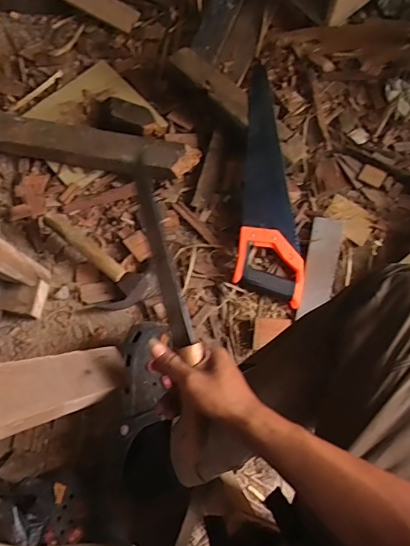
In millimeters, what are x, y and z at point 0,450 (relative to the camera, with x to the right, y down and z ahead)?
(-340, 295, 701)

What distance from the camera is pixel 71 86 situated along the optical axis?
33.84 inches

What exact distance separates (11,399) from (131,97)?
65.3 cm

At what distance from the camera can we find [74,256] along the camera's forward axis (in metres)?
0.784

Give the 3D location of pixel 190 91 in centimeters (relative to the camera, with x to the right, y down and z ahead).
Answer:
(-2.8, -35.6, 85.9)

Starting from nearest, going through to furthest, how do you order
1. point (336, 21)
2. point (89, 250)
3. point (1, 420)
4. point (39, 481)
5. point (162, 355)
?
point (1, 420)
point (162, 355)
point (39, 481)
point (89, 250)
point (336, 21)

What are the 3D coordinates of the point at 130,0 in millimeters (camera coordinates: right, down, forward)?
(-161, -588, 947)

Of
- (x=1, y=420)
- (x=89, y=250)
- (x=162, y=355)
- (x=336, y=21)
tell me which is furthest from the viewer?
(x=336, y=21)

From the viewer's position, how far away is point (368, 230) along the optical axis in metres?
0.795

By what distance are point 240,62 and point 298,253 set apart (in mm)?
411

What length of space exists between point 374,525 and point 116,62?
0.889 m

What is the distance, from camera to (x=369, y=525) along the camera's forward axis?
1.223ft

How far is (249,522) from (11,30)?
101.6 cm

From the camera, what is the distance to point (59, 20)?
0.921 meters

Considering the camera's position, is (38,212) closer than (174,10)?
Yes

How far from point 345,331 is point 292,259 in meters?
0.269

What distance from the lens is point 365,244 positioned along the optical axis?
0.774 meters

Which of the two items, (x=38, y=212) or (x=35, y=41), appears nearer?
(x=38, y=212)

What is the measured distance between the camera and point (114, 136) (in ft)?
2.563

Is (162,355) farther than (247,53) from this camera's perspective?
No

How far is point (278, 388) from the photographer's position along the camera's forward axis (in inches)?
21.70

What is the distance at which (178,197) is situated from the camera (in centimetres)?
80.7

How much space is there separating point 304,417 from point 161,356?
195mm
